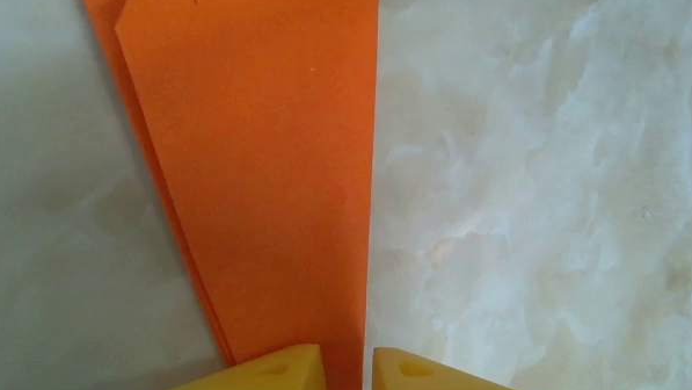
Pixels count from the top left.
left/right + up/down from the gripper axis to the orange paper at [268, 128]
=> left: 1.4 cm / up: 4.7 cm
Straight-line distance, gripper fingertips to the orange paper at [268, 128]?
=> approximately 5.1 cm
